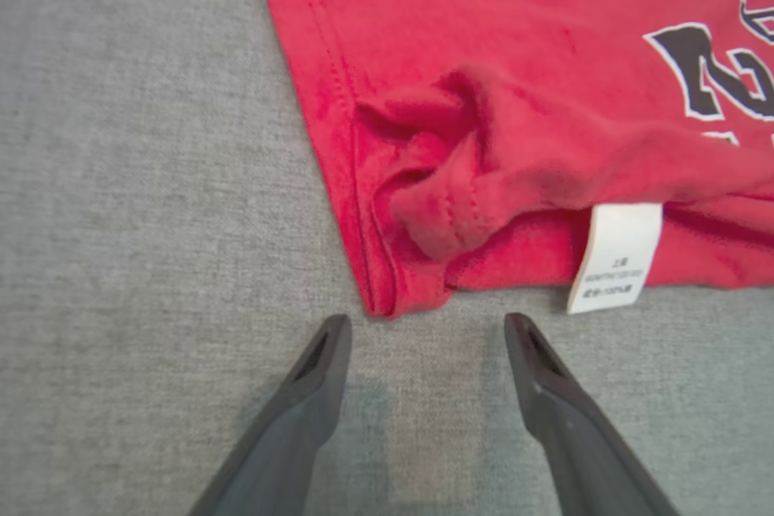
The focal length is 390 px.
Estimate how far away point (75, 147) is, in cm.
9.3
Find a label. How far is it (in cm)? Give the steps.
Position in the image: (616, 256)
Edge pixels: (603, 309), (631, 203)
Apparent size = √((631 - 603)² + (309 - 203)²) = 110 px
Real size ≈ 3.1 cm
Depth = focal length · real size / apparent size = 390 · 3.1 / 110 = 11.0 cm
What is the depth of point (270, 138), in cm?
10.7
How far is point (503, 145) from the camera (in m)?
0.08
